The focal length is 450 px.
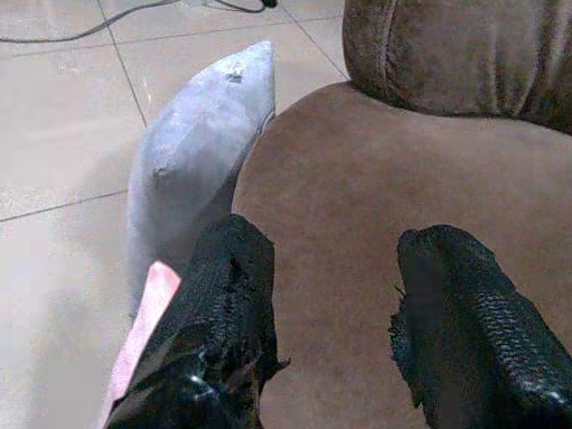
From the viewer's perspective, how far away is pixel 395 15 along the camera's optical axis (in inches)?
17.78

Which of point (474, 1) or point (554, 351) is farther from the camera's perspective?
point (474, 1)

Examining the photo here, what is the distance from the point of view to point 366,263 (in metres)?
0.355

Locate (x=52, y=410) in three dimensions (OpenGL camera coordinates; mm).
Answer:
(-326, -274, -653)

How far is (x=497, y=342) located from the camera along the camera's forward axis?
0.200 ft

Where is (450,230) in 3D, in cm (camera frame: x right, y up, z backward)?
(3.8, -0.4, -10.3)

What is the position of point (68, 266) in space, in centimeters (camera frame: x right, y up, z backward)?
(-37.2, -8.8, -79.4)

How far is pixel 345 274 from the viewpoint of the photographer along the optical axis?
351mm

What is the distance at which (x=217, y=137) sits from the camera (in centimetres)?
48.9

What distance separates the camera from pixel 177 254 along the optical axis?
0.568 meters

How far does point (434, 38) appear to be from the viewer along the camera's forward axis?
1.517 feet

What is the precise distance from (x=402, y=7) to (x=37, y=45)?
1092 millimetres

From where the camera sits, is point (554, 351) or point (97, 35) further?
point (97, 35)

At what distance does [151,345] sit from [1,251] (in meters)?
0.877

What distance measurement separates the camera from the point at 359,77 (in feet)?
1.739

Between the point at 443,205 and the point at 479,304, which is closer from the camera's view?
the point at 479,304

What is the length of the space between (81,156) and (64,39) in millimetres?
466

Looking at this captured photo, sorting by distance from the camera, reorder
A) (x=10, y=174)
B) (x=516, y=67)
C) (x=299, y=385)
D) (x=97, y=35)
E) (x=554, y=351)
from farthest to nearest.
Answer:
(x=97, y=35)
(x=10, y=174)
(x=516, y=67)
(x=299, y=385)
(x=554, y=351)

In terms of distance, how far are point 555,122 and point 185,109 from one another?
17.31 inches

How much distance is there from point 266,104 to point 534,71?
1.032 feet

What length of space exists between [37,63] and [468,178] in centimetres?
112.1

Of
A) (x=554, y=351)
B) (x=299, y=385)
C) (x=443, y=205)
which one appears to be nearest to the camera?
(x=554, y=351)

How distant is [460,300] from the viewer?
0.070 metres
